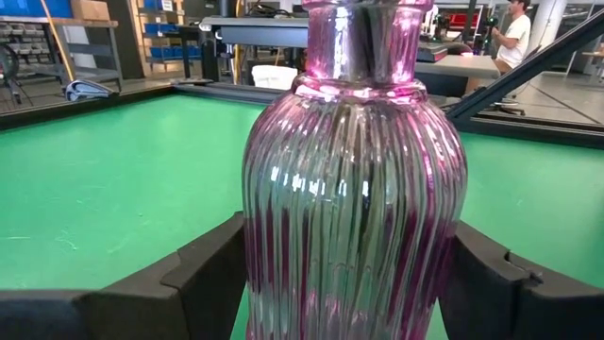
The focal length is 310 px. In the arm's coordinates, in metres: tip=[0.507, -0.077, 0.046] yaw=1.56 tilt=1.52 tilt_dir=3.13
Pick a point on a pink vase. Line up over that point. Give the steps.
Pink vase: pixel (355, 170)
Where the gripper would land: (317, 335)
Offset right in the picture: about -0.002 m
Offset up in the picture: about -0.028 m (measured in the arm's xy plane; from this camera angle, the point appears above the landing spot)
Picture right, in the arm's axes = (cos(yaw), sin(yaw)) = (cos(1.56), sin(1.56)) = (0.011, 1.000)
Picture up, in the arm's axes = (-sin(yaw), cos(yaw)) = (-1.000, 0.011)
Move = offset right * picture right + offset up * picture up = -0.002 * (0.011, 1.000) + (-0.028) * (-1.000, 0.011) = (0.028, -0.002) m
Goal = tip + move = (0.507, -0.077) + (0.028, -0.002) = (0.535, -0.079) m
Length of the move = sqrt(0.028^2 + (-0.002)^2) = 0.028 m
Lined up before moving (within 0.02 m)? 0.028 >= 0.02, so no
